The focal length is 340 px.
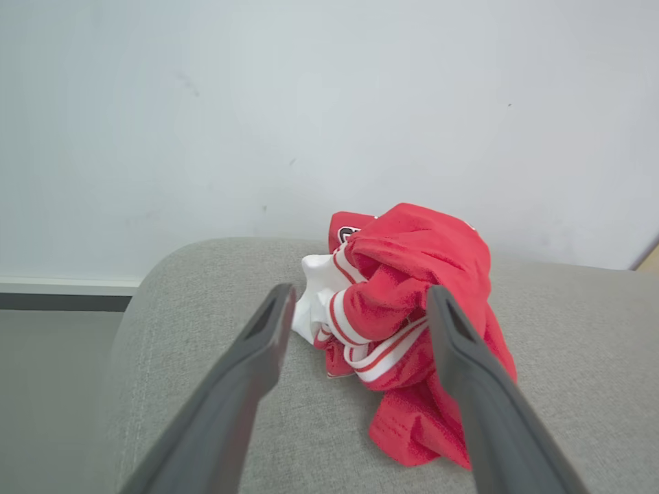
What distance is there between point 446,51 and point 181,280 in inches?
19.80

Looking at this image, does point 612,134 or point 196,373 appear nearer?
point 196,373

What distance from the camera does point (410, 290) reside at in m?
0.148

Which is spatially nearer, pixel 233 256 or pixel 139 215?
pixel 233 256

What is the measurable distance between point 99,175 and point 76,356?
0.298 meters

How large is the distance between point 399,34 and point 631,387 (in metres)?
0.520

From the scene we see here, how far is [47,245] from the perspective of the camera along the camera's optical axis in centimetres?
55.9

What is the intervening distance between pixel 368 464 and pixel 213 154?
19.26 inches

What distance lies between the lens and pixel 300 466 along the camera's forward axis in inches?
6.81

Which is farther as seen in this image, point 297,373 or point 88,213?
point 88,213

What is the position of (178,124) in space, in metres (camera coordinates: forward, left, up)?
(0.505, 0.213, 0.173)

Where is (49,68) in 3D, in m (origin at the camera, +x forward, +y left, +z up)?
(0.439, 0.344, 0.218)

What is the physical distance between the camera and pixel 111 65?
452mm

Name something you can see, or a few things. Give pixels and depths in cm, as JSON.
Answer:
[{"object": "jersey", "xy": [407, 309], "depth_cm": 15.2}, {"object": "seat", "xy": [614, 377], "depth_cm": 25.0}]

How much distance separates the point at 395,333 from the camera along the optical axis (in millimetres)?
163

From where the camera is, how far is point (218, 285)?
0.300 meters

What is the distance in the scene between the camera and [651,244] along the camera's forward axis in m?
0.933

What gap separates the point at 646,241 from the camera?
0.926m
